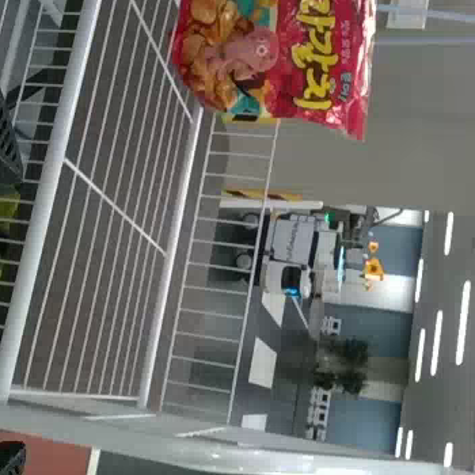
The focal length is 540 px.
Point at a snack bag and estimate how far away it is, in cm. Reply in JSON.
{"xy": [288, 57], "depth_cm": 53.1}
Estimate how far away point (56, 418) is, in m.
0.322
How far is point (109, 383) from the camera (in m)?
0.518
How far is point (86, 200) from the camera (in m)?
0.426
